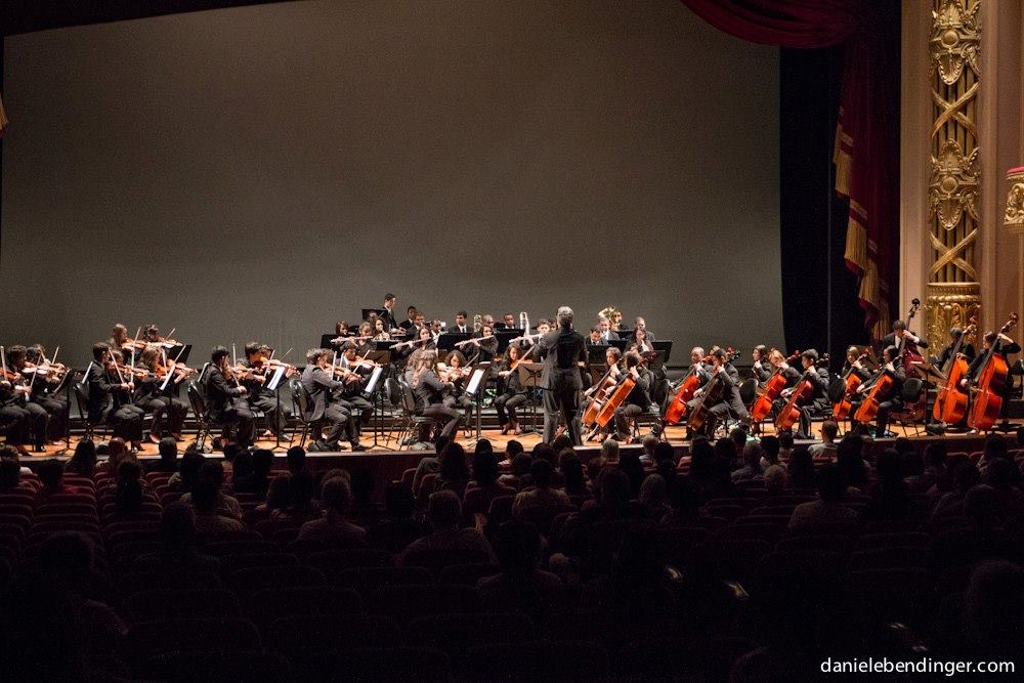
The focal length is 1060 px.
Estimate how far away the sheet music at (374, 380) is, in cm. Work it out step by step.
Edges: (380, 366), (366, 396)
Physical span ≈ 35.8 cm
Apparent span = √((380 - 366)² + (396 - 366)²) = 33 px
Depth = focal length × physical span / apparent span = 1060 × 35.8 / 33 = 1149.9 cm
